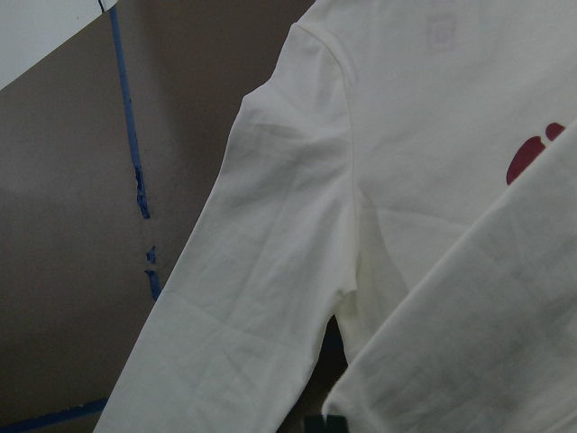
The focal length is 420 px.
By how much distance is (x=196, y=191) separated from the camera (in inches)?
14.00

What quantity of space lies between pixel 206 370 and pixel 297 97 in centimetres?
22.1

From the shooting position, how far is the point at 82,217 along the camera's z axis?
412 millimetres

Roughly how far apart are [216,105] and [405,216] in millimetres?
192

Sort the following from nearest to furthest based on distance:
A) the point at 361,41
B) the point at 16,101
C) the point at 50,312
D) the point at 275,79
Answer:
the point at 361,41, the point at 275,79, the point at 50,312, the point at 16,101

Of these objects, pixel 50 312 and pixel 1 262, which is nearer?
pixel 50 312

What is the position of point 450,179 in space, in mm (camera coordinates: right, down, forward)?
(102, -22, 265)

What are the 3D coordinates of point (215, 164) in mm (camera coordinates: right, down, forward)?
(-63, -43, 353)

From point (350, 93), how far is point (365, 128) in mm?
32

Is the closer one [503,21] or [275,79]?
[503,21]

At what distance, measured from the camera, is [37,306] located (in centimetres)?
41.7

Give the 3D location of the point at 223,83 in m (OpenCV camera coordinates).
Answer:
(-0.058, -0.116, 0.366)

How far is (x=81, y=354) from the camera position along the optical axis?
1.240ft

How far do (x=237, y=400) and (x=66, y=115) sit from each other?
35.5 centimetres

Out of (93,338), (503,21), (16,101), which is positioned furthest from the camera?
(16,101)

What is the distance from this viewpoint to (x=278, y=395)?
0.286 m

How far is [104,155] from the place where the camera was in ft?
1.364

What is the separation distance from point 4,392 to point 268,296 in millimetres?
314

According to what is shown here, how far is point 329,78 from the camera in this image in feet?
1.049

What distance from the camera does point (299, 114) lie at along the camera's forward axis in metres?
0.325

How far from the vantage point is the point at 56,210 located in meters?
0.432

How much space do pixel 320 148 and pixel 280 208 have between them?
0.054m

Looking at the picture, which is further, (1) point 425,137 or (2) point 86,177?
(2) point 86,177
